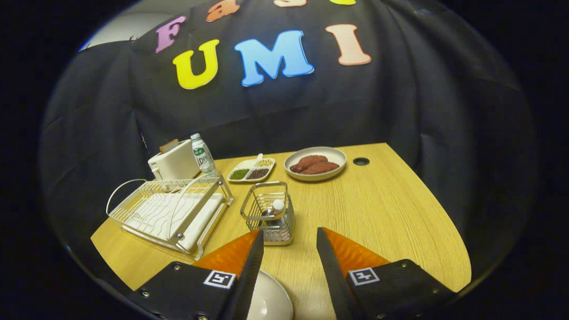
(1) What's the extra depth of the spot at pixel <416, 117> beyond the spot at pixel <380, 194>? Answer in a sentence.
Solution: It's 26.0 centimetres farther away.
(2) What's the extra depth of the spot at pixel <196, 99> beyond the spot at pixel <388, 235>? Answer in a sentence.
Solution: It's 54.3 centimetres farther away.
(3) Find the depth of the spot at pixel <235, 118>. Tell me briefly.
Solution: 79.7 centimetres from the camera.
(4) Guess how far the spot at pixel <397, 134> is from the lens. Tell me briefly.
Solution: Estimated at 69.0 centimetres.
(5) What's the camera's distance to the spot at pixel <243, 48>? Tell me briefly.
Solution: Depth: 64.1 centimetres.
